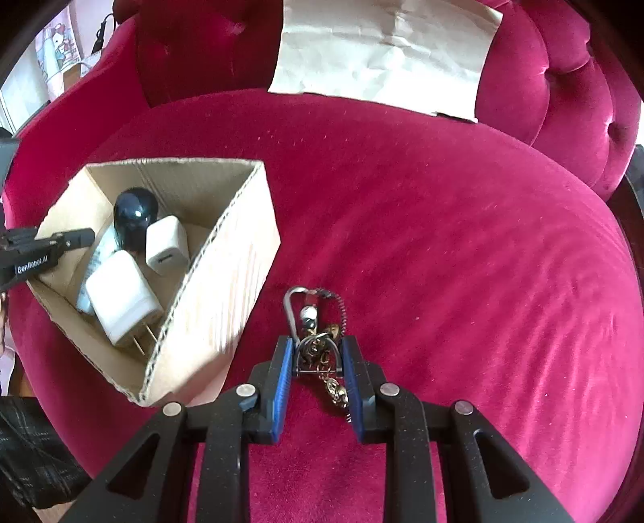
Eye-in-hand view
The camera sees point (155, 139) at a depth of twenty-six centimetres.
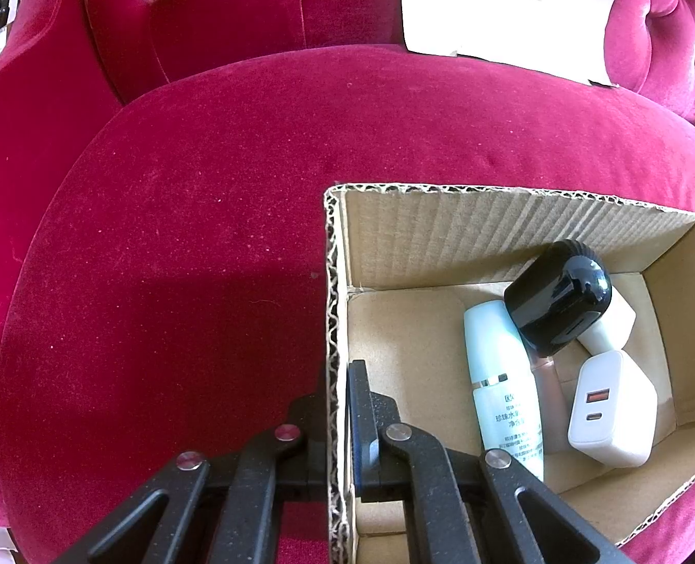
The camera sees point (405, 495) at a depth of six centimetres.
